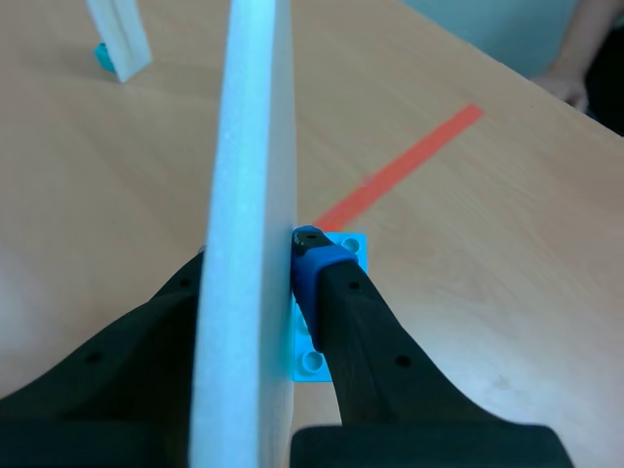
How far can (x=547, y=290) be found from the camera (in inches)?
12.52

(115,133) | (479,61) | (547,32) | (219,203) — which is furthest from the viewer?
(547,32)

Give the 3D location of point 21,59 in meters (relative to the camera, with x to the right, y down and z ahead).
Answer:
(-0.307, -0.179, 0.390)

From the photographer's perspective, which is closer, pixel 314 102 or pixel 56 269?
pixel 56 269

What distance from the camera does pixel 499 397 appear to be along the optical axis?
0.883 feet

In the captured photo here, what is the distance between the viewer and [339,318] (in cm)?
8.8

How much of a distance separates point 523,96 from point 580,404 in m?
0.34

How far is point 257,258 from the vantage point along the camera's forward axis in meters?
0.07

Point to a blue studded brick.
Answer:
(360,255)

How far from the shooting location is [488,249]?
1.093 ft

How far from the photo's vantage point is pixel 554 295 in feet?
1.04

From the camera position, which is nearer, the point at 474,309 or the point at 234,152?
the point at 234,152

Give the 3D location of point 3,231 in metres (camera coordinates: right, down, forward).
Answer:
(-0.243, -0.001, 0.290)

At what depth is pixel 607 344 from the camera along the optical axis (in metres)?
0.30

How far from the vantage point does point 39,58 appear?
0.39 meters

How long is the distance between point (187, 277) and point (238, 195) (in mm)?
41

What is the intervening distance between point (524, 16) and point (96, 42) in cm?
84.2

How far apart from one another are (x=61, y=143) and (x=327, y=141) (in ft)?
0.80
